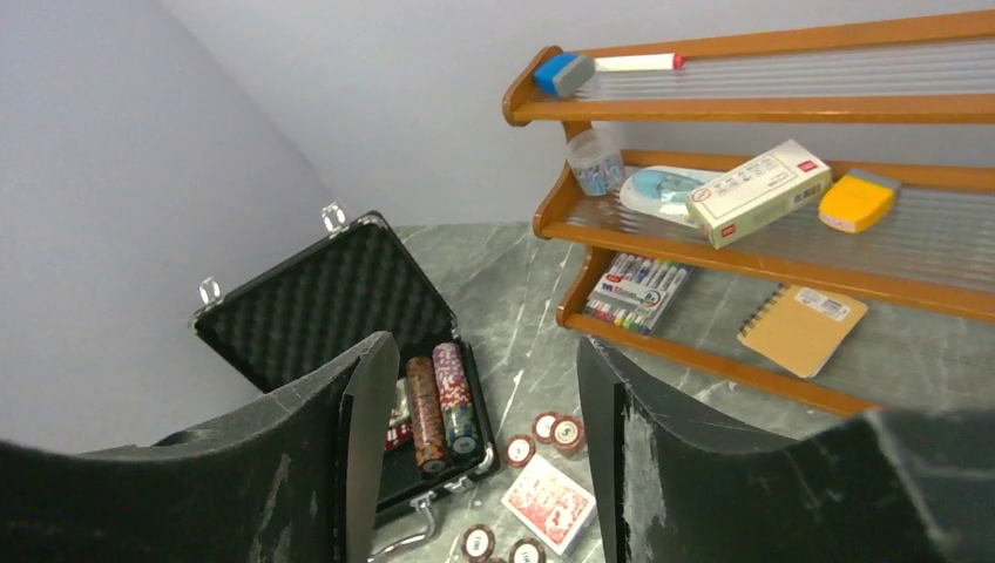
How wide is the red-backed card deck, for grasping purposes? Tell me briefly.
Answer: I'd put it at 3.5 inches.
